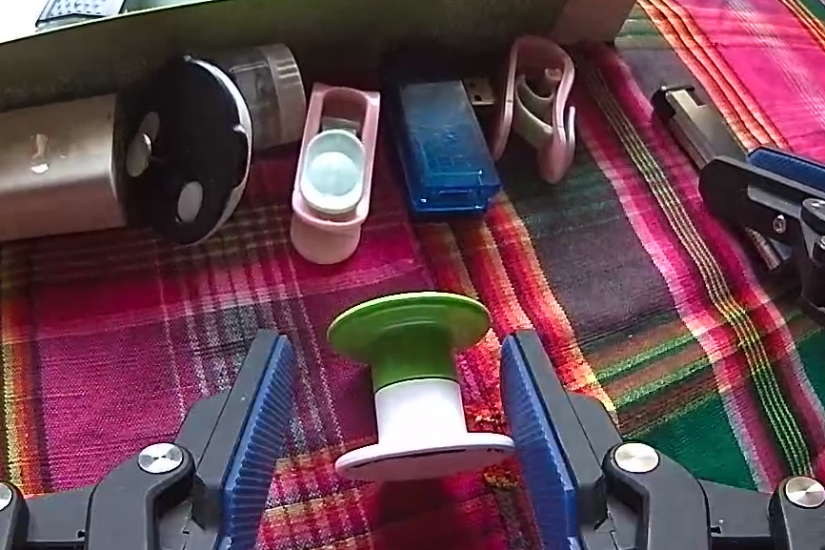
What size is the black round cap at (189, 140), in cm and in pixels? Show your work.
Physical size: about 4.4 cm
Edge pixels: (173, 242), (203, 60)
Apparent size = sqrt((203 - 173)^2 + (242 - 60)^2) = 184 px
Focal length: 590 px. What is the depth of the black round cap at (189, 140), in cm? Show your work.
Distance = focal length * physical size / apparent size = 590 * 4.4 / 184 = 14.1 cm
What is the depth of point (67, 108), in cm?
13.4
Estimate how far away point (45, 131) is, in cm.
12.9
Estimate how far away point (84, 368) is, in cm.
11.7
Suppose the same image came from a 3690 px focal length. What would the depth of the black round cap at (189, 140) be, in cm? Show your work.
Distance = focal length * physical size / apparent size = 3690 * 4.4 / 184 = 88.2 cm
